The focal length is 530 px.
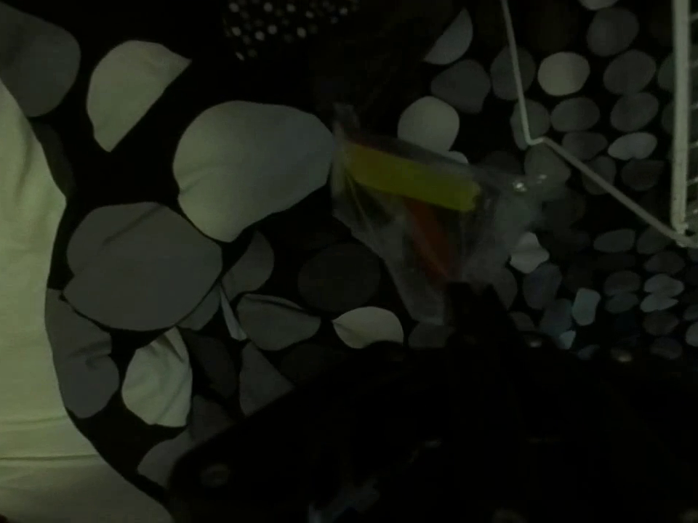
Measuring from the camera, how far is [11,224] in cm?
44.7

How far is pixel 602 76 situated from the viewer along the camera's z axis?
18.04 inches

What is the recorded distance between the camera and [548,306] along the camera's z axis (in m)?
0.576

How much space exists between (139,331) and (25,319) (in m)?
0.160

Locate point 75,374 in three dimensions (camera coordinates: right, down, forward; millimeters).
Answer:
(-212, 88, 425)

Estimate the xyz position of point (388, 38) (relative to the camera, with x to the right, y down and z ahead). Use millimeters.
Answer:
(25, -141, 337)

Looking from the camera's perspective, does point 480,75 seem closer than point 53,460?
Yes

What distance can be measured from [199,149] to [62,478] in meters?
0.482

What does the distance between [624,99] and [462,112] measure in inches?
6.01

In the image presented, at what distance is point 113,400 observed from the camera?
441 millimetres

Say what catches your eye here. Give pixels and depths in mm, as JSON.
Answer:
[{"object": "rack", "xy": [683, 130], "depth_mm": 317}]

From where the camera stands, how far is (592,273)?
0.586 metres

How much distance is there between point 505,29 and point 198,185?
0.926 ft

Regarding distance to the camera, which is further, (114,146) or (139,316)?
(139,316)

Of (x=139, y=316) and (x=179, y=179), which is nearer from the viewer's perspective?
(x=179, y=179)

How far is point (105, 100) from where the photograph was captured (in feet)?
1.194

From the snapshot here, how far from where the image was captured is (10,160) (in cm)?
41.9

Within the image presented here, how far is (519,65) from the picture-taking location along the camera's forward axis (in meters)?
0.457
